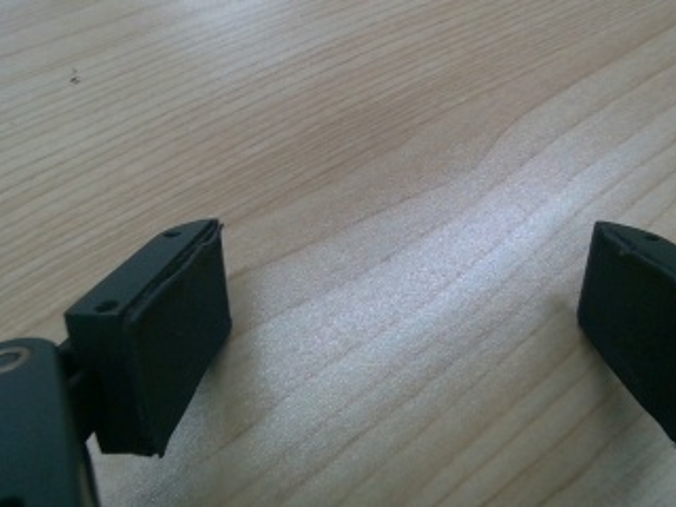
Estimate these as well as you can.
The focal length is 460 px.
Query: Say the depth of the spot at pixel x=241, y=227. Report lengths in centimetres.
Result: 11.4
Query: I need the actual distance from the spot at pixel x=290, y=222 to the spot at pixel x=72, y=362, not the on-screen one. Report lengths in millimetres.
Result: 58
